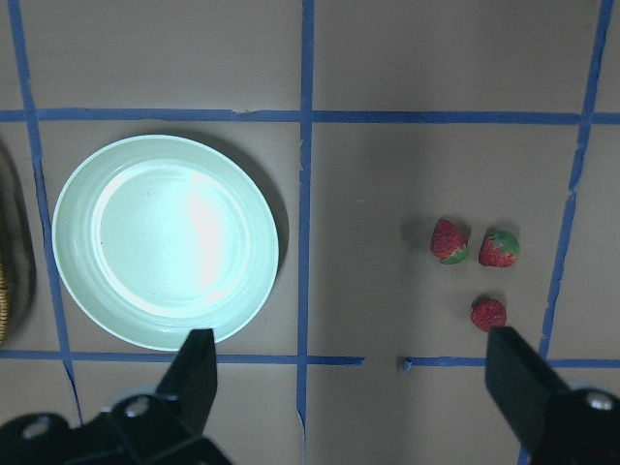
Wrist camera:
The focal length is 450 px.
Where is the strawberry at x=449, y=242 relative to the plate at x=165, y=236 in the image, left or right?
right

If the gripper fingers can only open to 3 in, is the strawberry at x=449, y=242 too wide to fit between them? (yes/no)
No

